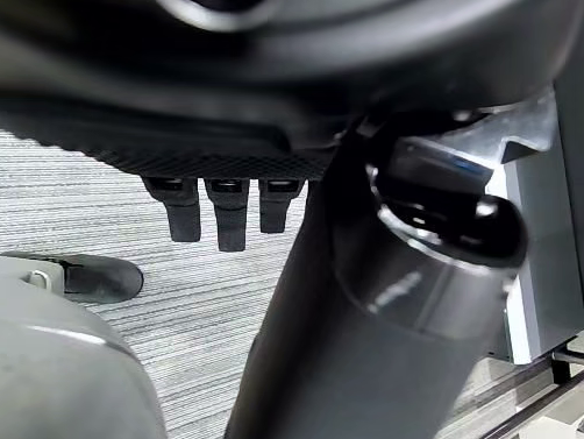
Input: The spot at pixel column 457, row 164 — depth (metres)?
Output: About 0.067 metres.
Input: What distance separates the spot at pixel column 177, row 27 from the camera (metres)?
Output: The spot at pixel column 177, row 27 sits about 0.047 metres away.
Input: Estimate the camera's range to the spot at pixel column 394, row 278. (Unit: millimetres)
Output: That's 66 millimetres.
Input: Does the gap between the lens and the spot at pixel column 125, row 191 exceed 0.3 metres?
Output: yes
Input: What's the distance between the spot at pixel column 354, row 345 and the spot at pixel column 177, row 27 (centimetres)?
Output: I get 6.3 centimetres.
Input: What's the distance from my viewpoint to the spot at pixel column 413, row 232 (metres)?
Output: About 0.066 metres.
